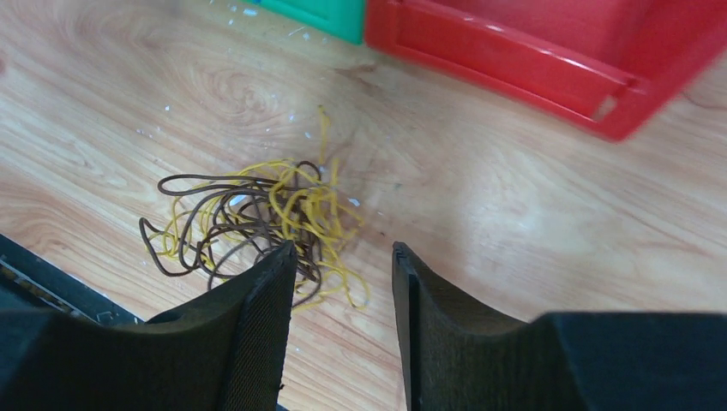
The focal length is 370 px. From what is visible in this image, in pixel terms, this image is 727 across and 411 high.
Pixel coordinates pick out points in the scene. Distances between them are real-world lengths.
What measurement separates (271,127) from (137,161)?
0.098 m

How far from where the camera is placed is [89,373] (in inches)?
1.59

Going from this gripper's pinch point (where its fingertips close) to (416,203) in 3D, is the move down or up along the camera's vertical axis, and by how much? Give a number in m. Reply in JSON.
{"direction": "up", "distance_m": 0.020}

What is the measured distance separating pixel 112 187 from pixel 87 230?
1.51 inches

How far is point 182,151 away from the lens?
9.08 inches

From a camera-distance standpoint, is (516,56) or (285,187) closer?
(516,56)

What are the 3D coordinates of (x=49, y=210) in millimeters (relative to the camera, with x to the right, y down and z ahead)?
(-221, 5, 260)

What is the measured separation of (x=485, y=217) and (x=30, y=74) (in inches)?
12.42

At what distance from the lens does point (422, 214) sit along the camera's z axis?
20.0 cm

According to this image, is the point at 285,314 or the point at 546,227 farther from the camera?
the point at 546,227

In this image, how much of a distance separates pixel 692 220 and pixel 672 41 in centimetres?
9.1

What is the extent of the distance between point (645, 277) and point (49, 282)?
0.387 m

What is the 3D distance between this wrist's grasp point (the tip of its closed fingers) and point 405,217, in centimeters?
6.2

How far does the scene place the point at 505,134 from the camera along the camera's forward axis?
187 mm

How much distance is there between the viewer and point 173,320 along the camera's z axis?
70mm

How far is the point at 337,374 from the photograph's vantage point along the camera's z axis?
0.219 metres

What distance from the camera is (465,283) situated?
198mm

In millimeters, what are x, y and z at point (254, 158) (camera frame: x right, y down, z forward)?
(-63, -27, 220)

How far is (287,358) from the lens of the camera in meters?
0.226

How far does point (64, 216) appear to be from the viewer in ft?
0.842

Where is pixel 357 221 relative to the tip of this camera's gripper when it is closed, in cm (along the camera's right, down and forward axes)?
(0.4, -0.9, 5.9)

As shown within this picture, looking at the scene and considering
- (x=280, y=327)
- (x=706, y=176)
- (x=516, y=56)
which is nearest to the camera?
(x=280, y=327)

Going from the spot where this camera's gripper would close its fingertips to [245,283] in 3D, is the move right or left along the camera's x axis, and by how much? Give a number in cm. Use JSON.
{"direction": "left", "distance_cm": 2.4}

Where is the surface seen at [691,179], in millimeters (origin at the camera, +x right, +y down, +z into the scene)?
(155, -11, 170)

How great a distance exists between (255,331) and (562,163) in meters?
0.164

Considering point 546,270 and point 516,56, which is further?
point 546,270

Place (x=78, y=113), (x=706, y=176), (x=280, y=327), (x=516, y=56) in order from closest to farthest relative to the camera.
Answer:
(x=280, y=327), (x=516, y=56), (x=706, y=176), (x=78, y=113)
